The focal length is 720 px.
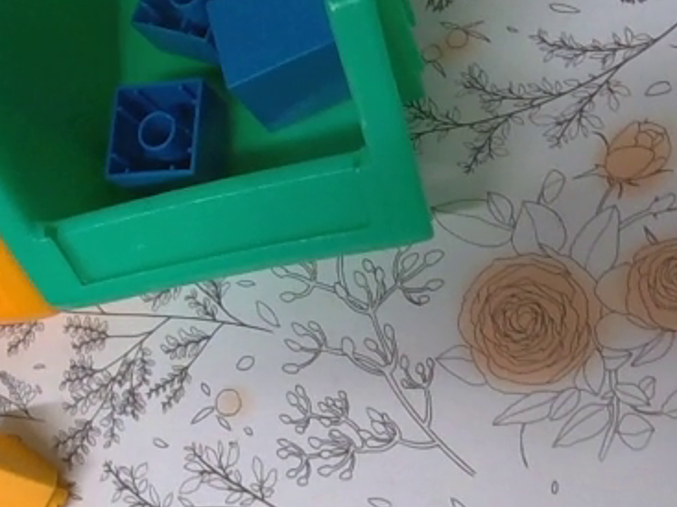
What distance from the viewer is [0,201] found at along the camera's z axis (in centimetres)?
20.0

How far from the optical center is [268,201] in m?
0.195

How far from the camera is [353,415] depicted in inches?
8.50

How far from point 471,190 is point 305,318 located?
0.065m

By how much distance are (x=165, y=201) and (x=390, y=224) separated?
0.204ft

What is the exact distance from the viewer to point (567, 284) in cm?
20.5

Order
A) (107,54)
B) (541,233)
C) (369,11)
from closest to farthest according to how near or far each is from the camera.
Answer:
(369,11)
(541,233)
(107,54)

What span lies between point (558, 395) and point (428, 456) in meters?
0.041

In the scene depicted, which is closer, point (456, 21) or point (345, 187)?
point (345, 187)

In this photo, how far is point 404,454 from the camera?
20.8 centimetres

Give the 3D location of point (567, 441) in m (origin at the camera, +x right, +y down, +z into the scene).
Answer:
(0.063, 0.052, 0.194)

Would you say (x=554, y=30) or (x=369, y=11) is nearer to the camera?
(x=369, y=11)

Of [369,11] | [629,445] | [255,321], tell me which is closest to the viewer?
[369,11]

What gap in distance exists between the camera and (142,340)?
24.6cm

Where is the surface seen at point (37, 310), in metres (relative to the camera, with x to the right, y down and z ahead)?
(-0.095, 0.018, 0.227)

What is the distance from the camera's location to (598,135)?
21.2 centimetres

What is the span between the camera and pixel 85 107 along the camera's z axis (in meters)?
0.245

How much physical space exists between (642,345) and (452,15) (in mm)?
119

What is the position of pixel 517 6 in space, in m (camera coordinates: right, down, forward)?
(0.056, -0.077, 0.231)

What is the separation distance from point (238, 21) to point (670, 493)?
17.9 centimetres

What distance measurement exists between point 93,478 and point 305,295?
97 mm

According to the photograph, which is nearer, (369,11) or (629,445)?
(369,11)

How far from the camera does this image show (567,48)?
22.2cm
